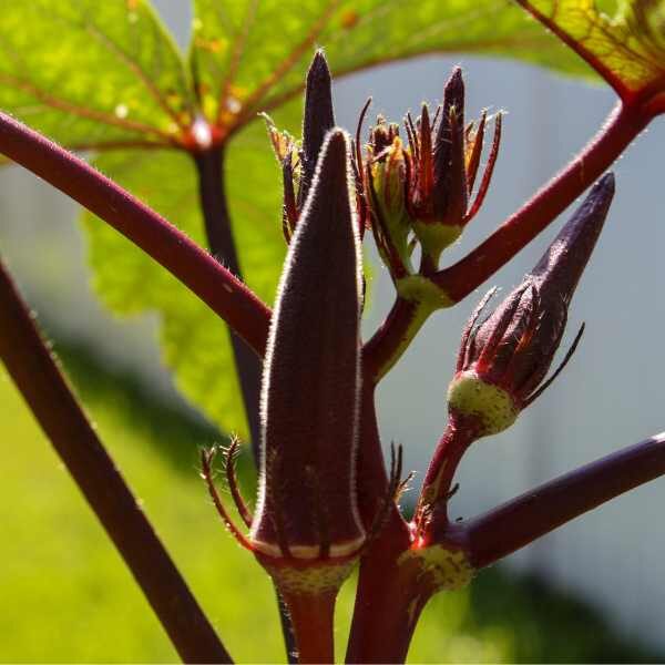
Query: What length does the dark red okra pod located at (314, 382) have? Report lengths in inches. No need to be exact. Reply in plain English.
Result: At full length, the dark red okra pod located at (314, 382) measures close to 3 inches.
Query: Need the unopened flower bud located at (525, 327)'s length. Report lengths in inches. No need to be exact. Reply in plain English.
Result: The longest measurement of the unopened flower bud located at (525, 327) is around 2 inches.
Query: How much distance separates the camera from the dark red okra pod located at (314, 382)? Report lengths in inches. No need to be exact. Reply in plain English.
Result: The camera depth at the dark red okra pod located at (314, 382) is 11 inches.
